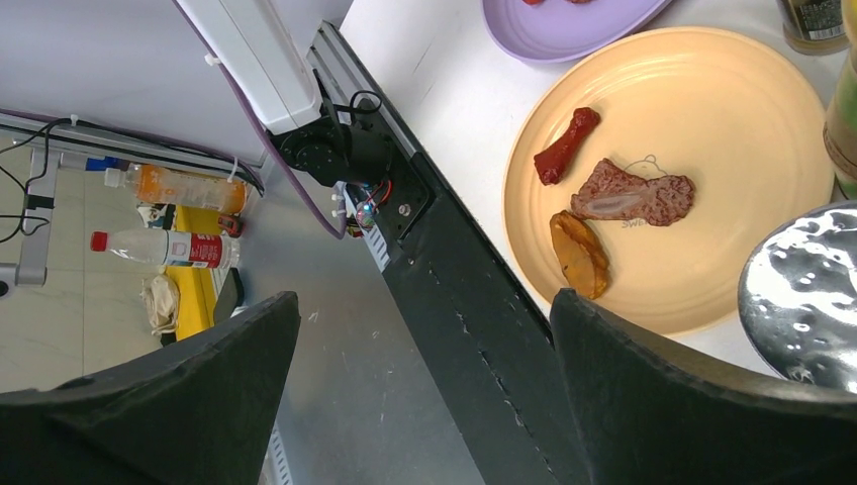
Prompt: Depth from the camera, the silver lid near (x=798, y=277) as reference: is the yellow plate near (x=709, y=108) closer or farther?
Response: Farther

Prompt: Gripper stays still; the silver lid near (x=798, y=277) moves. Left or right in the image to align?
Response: Left

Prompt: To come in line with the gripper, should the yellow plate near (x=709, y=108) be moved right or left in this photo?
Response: Left

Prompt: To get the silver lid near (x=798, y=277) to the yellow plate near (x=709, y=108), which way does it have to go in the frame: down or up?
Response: Up

